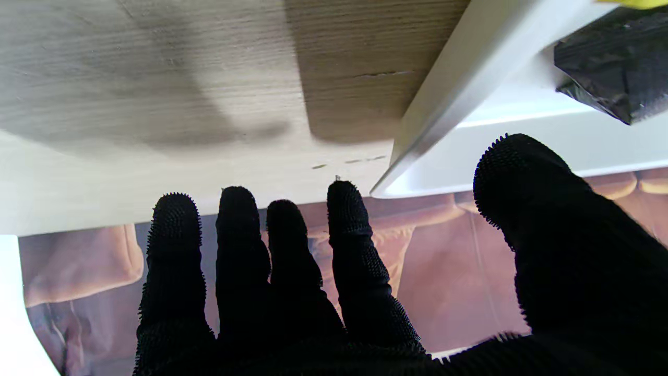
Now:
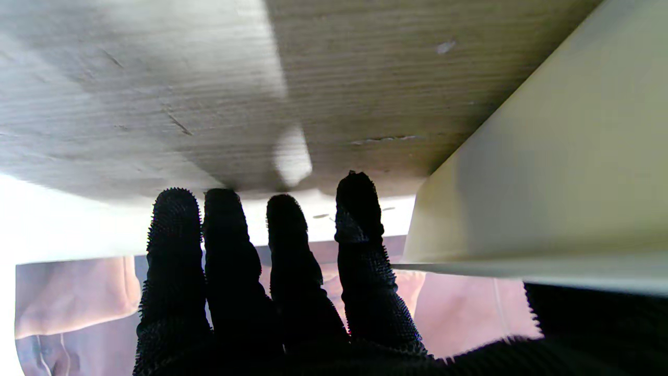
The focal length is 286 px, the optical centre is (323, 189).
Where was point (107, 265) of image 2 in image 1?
[109, 233]
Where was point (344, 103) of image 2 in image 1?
[349, 38]
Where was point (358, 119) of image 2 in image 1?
[359, 54]
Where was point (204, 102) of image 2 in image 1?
[244, 36]
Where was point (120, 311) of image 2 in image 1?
[125, 277]
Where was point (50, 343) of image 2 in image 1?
[60, 310]
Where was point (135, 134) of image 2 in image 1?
[181, 69]
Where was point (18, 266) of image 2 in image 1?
[20, 238]
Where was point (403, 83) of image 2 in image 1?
[395, 19]
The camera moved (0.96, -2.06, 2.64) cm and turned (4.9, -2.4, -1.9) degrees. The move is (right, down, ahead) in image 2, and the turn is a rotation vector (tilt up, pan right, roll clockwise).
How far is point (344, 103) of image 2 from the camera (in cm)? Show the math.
Match in image 1: (349, 38)
Lens distortion: small
Corrected for the turn = (349, 38) rotated by (-4.9, 2.4, 1.9) degrees = (364, 68)
Parallax in y = 68 - 103 = -35 px
Pixels from centre = 68 - 189 = -121 px
Depth = (focal length * move down - pixels from centre * move ahead) / parallax = (286 * (-2.06) - (-121) * 2.64) / (-35) = (-589.16 - (-319.44)) / (-35) = -269.72 / (-35) = 7.7 cm
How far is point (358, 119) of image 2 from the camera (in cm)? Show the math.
Match in image 1: (359, 54)
Lens distortion: small
Corrected for the turn = (359, 54) rotated by (-4.9, 2.4, 1.9) degrees = (374, 83)
Parallax in y = 83 - 119 = -36 px
Pixels from centre = 83 - 189 = -106 px
Depth = (focal length * move down - pixels from centre * move ahead) / parallax = (286 * (-2.06) - (-106) * 2.64) / (-36) = (-589.16 - (-279.84)) / (-36) = -309.32 / (-36) = 8.6 cm
